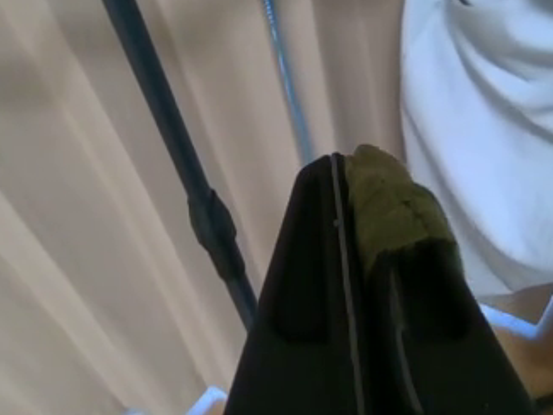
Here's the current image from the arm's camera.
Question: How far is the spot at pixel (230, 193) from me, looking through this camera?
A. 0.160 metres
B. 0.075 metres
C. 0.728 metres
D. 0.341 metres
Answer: C.

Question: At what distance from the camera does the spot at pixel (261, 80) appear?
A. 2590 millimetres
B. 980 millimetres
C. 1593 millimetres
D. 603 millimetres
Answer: D.

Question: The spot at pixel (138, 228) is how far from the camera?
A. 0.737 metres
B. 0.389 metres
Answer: A.

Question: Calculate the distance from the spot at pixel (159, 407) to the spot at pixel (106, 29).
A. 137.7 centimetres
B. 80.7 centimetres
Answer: B.

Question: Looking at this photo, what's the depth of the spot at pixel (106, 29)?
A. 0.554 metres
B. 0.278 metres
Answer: A.

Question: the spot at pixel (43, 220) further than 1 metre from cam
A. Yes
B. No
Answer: B.

